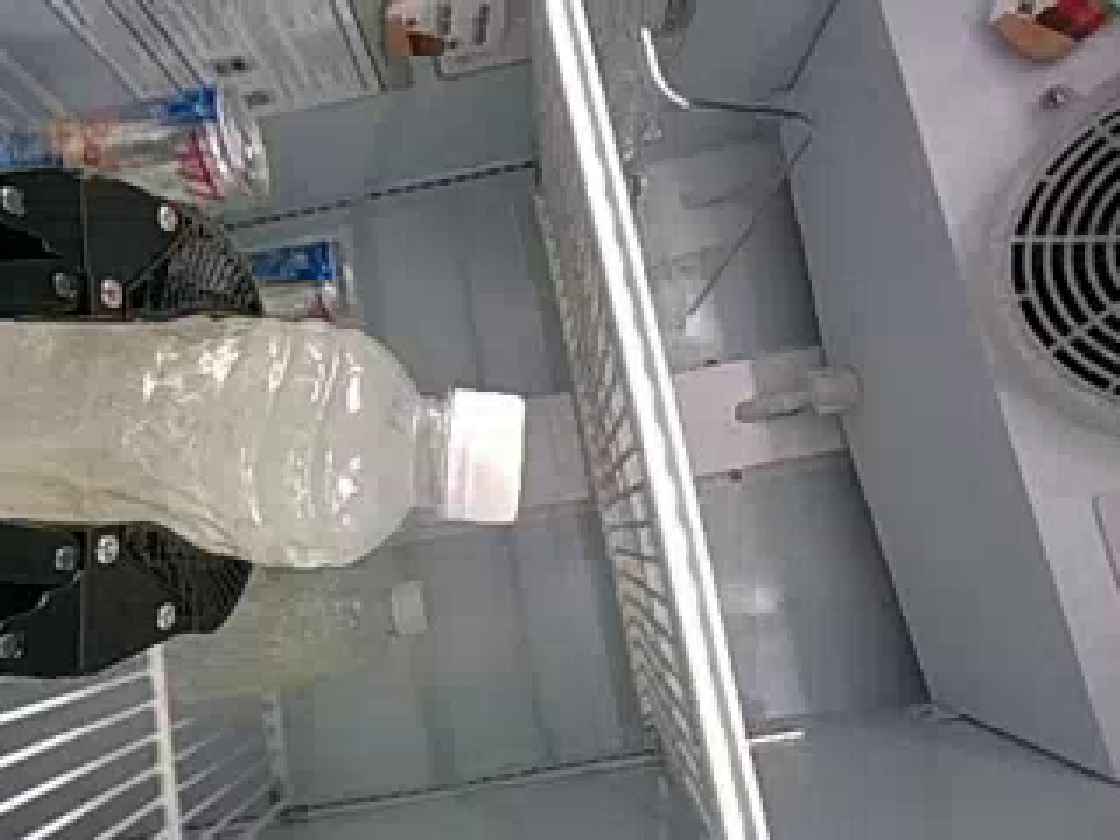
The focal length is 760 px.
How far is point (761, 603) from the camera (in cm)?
58.1
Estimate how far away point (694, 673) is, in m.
0.24
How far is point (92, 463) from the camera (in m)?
0.14
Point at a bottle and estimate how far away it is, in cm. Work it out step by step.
Position in the image: (288, 435)
Opposite edges: (189, 539), (200, 315)
Apparent span = sqrt((200 - 189)^2 + (539 - 315)^2) = 224 px
Real span ≈ 4.5 cm
Depth = focal length * real span / apparent span = 760 * 4.5 / 224 = 15.3 cm
